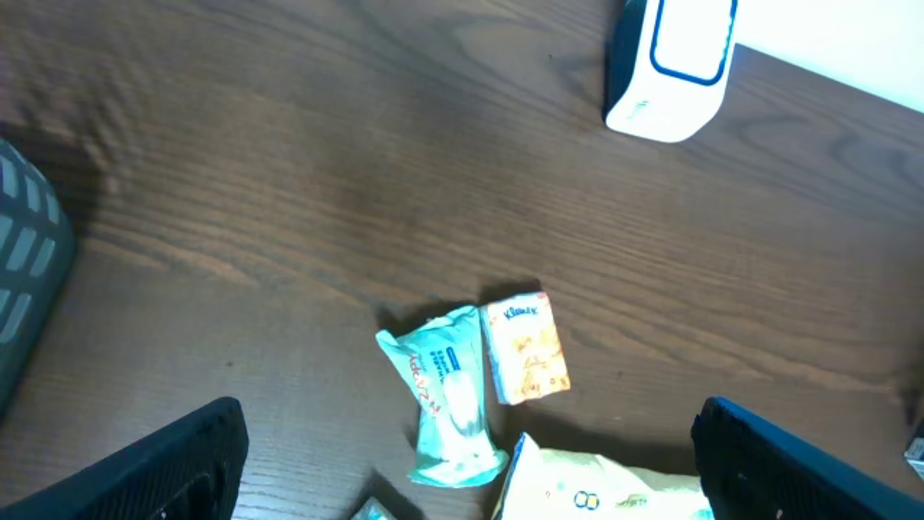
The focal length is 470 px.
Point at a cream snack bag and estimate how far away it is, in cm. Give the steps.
Pixel: (524, 345)
Endpoints: (511, 298), (536, 398)
Size in pixels = √((536 − 511)² + (398 − 298)²) = 103 px
Physical size ≈ 7.3 cm
Distance from the camera = focal length × physical size ÷ size in pixels = 470 × 7.3 ÷ 103 = 33.3 cm
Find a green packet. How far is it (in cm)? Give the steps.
Pixel: (435, 354)
Endpoints: (427, 324), (465, 486)
Size in pixels = √((465 − 427)² + (486 − 324)²) = 166 px
Physical size ≈ 10.8 cm
Distance from the camera = focal length × physical size ÷ size in pixels = 470 × 10.8 ÷ 166 = 30.6 cm
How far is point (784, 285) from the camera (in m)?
0.455
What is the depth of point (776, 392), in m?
0.428
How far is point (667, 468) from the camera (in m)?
0.384
